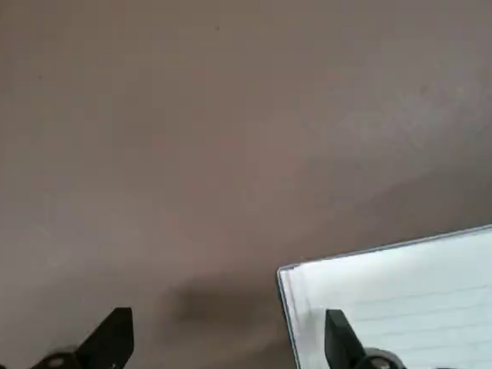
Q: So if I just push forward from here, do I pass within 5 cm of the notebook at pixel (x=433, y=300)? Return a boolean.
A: False
